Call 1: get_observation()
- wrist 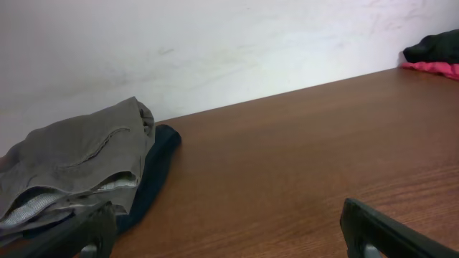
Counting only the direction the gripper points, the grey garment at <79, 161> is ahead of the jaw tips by 226 mm.
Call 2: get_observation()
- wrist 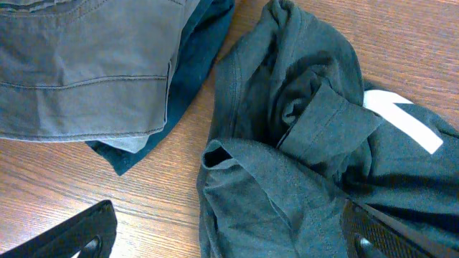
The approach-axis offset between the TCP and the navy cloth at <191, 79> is 145 mm.
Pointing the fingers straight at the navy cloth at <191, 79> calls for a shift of 36 mm left and 19 mm up.
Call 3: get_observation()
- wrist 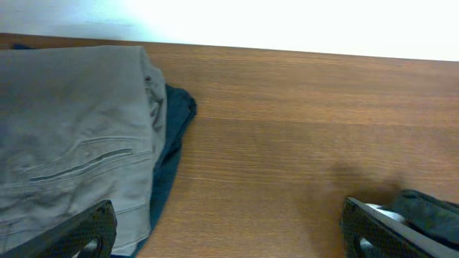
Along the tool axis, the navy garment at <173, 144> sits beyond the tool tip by 226 mm.
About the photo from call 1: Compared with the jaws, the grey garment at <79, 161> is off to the left.
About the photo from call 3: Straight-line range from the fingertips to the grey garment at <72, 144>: 260 mm.
